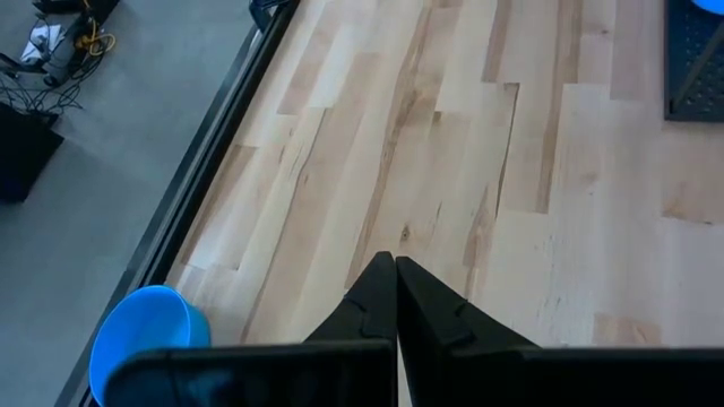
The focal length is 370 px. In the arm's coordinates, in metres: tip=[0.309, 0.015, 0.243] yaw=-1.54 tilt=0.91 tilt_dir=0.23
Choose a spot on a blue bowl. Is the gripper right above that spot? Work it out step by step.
Blue bowl: at (141, 340)
Where the gripper would land: (450, 370)
Gap right in the image ≈ -0.333 m
Gap up in the image ≈ 0.040 m
Image right, in the arm's axes = (cos(yaw), sin(yaw)) = (cos(-1.54), sin(-1.54)) = (0.031, -1.000)
Image up, in the arm's axes = (-sin(yaw), cos(yaw)) = (1.000, 0.031)
Move = gap right · image right + gap up · image up = -0.333 · (0.031, -1.000) + 0.040 · (1.000, 0.031) = (0.030, 0.334) m
Target = tip + move = (0.309, 0.015) + (0.030, 0.334) = (0.339, 0.349) m
Length of the move = √(0.030² + 0.334²) = 0.335 m
Lined up (within 0.02 m)? 0.335 ≥ 0.02, so no
